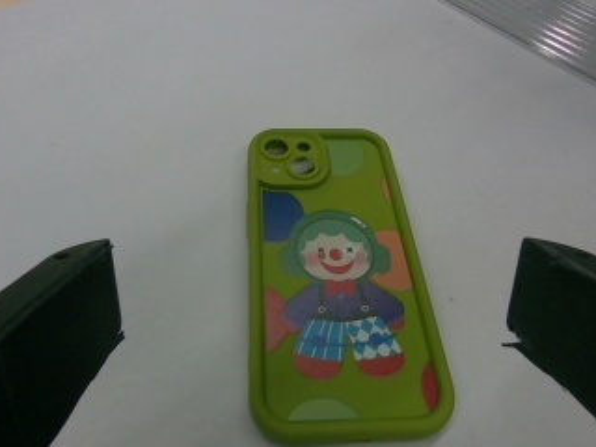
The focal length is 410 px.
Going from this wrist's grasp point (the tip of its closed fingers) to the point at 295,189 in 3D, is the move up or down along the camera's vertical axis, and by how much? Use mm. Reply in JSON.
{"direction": "up", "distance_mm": 24}

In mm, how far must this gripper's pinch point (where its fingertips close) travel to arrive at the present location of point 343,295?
62

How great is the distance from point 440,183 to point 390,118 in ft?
0.182

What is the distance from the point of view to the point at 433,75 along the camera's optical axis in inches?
11.11

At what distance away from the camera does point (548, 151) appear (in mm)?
248

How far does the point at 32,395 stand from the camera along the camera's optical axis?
6.0 cm

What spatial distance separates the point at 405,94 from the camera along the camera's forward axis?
0.268 m

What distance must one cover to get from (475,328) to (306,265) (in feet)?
0.260

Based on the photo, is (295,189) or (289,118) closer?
(295,189)

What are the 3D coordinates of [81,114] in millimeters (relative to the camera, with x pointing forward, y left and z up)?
(233, 128, 64)

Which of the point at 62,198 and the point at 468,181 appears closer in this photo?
the point at 62,198

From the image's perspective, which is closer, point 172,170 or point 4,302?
point 4,302

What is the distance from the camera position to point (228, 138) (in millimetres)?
232

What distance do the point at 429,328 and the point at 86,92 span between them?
23.6 centimetres

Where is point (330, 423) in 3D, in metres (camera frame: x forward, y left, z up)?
(0.142, -0.011, -0.070)

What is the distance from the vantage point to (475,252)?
0.202 meters

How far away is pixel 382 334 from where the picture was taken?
162 mm

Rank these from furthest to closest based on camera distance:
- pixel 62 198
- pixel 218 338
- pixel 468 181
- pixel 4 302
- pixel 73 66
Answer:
pixel 73 66, pixel 468 181, pixel 62 198, pixel 218 338, pixel 4 302

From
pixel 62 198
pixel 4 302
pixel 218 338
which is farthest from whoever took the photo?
pixel 62 198

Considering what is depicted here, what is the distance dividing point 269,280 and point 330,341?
0.117ft

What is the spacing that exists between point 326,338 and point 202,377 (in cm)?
5.1

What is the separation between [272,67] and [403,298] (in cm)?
18.0

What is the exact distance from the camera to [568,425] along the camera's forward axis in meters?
0.160

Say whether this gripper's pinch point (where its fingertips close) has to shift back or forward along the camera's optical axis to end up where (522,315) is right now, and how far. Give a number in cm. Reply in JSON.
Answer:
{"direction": "back", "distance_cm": 3.5}

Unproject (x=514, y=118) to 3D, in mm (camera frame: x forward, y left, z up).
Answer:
(262, -138, 67)

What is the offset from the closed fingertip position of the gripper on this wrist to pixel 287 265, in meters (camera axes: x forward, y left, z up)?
(0.062, 0.009, -0.011)

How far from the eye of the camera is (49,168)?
208mm
